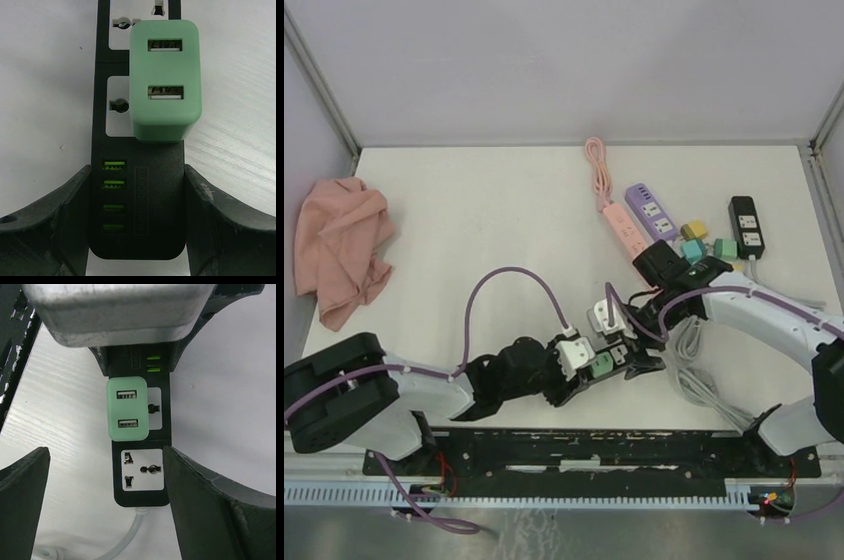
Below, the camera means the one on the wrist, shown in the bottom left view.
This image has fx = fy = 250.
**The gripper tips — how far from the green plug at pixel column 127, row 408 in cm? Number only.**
2.9

